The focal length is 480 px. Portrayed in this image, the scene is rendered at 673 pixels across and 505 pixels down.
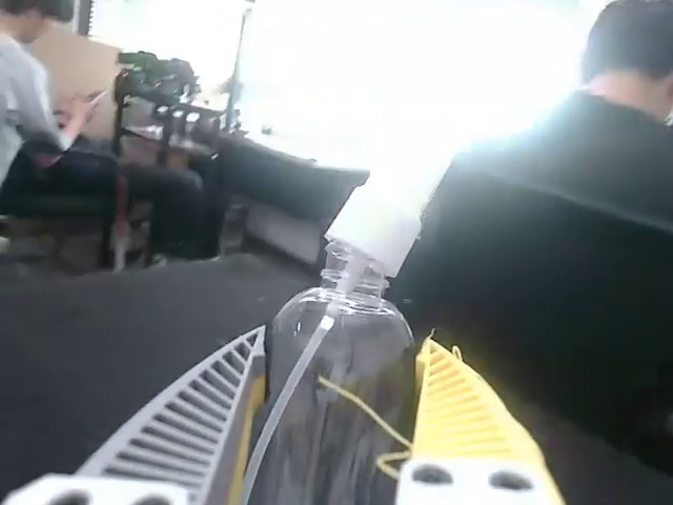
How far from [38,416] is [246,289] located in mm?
246

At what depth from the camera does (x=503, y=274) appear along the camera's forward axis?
24.44 inches

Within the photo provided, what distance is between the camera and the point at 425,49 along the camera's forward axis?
2502 mm

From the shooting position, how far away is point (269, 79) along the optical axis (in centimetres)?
278.5

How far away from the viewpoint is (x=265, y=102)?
272.1 cm

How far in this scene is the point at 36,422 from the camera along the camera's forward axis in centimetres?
26.1

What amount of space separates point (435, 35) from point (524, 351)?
224.6 cm

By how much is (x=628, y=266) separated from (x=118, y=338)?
549 mm

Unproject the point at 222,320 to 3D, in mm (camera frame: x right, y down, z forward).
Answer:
(-89, 66, 419)

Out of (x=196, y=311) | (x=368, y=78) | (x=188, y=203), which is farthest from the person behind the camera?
(x=368, y=78)

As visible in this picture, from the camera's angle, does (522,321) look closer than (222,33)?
Yes

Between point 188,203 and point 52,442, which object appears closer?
point 52,442

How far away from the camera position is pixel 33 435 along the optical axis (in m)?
0.252

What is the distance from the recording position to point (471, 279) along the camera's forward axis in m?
0.639

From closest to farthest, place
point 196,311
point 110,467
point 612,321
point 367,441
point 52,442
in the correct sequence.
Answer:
point 110,467, point 367,441, point 52,442, point 196,311, point 612,321

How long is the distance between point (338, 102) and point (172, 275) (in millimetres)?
2365

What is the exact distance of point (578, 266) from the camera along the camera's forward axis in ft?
1.916

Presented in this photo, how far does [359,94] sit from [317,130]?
0.312 meters

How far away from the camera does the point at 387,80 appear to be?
2585 millimetres

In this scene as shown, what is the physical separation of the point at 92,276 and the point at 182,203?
142.0 centimetres

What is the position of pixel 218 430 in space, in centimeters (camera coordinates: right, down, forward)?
(-2.0, 3.4, 8.9)

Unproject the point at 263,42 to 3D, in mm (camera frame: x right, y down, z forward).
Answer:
(-356, -1181, 2798)

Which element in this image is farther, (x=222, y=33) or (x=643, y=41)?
(x=222, y=33)
